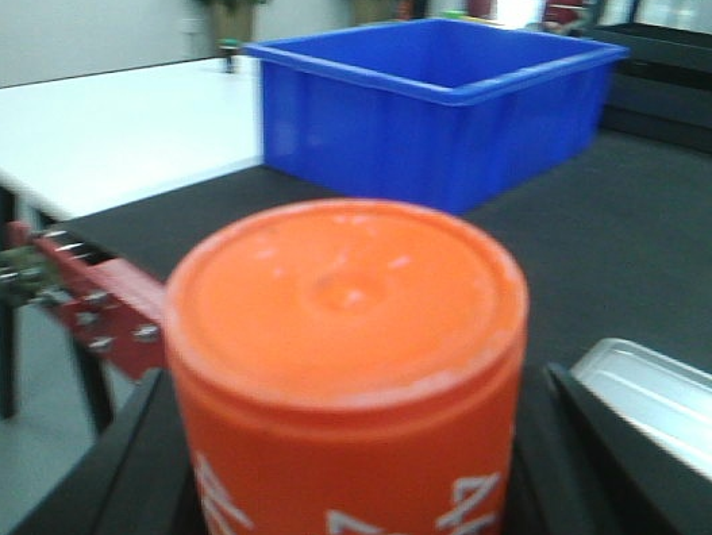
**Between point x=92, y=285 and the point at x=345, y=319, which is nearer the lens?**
The point at x=345, y=319

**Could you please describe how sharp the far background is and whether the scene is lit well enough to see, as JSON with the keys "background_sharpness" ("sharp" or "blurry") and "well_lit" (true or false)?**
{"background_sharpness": "blurry", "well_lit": true}

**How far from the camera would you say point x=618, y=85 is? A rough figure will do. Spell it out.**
One thousand one hundred seventy-three millimetres

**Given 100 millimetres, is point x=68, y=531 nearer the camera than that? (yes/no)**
Yes

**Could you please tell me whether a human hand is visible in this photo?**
No, none is visible.

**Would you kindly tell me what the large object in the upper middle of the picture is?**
It is an open blue plastic bin.

